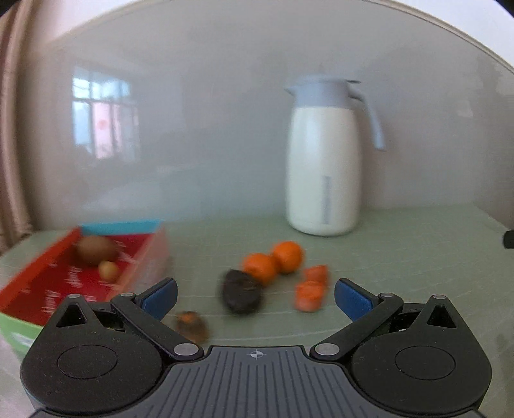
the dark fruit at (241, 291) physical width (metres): 0.041
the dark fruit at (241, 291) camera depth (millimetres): 231
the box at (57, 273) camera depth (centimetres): 25.5
